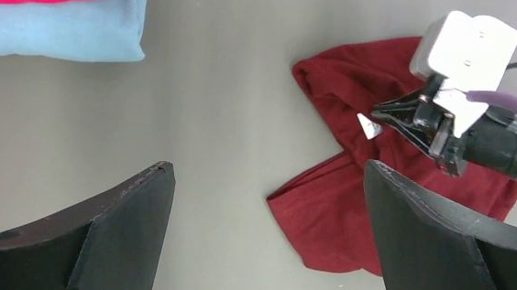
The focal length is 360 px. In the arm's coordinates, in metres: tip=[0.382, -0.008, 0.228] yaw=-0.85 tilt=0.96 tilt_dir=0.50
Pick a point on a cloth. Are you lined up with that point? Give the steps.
Cloth: pixel (318, 209)
Going straight down, the gripper lands at: (206, 156)
Offset right in the picture ≈ 0.115 m
Offset up in the picture ≈ -0.057 m
Picture right, in the arm's axes = (cos(yaw), sin(yaw)) = (cos(-0.85), sin(-0.85)) = (0.660, -0.751)
Picture up, in the arm's axes = (-sin(yaw), cos(yaw)) = (0.751, 0.660)
Move = offset right * picture right + offset up * picture up = 0.115 * (0.660, -0.751) + (-0.057) * (0.751, 0.660) = (0.033, -0.124) m
Goal = tip + move = (0.382, -0.008) + (0.033, -0.124) = (0.415, -0.132) m
Distance to move = sqrt(0.033^2 + (-0.124)^2) = 0.128 m
Lined up (within 0.02 m)? 0.128 >= 0.02, so no
